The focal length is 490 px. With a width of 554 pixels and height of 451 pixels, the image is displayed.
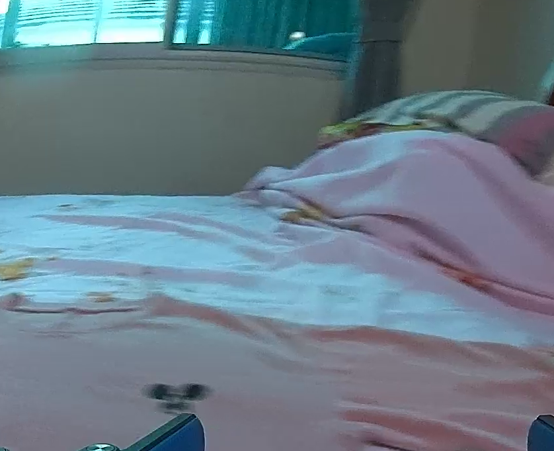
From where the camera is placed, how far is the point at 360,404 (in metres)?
0.364

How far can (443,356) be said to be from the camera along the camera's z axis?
447 millimetres

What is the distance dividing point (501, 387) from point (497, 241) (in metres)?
0.304

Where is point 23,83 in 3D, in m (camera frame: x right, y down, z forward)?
(-1.045, -0.604, 1.780)

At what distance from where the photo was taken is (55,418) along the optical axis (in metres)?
0.320

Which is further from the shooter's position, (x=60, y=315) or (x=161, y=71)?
(x=161, y=71)

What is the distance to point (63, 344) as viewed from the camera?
422 mm

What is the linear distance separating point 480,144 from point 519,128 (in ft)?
0.316

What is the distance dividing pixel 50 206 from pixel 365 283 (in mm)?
762

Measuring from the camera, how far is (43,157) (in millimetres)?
1831

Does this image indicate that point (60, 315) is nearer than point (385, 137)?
Yes

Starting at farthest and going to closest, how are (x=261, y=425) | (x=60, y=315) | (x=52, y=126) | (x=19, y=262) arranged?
1. (x=52, y=126)
2. (x=19, y=262)
3. (x=60, y=315)
4. (x=261, y=425)

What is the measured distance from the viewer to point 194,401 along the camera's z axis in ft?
1.164

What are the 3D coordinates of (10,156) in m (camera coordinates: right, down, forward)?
(-1.097, -0.313, 1.815)

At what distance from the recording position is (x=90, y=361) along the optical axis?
396 millimetres

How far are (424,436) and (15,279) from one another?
1.790 ft

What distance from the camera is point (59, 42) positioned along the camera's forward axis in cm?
186.2

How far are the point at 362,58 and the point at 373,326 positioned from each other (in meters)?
1.513

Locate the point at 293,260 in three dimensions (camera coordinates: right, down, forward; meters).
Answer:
(0.024, 0.050, 0.713)

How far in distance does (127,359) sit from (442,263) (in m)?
0.452

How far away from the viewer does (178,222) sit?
2.961ft

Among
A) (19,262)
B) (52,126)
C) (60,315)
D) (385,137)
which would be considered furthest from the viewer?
(52,126)

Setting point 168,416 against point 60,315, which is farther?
point 60,315
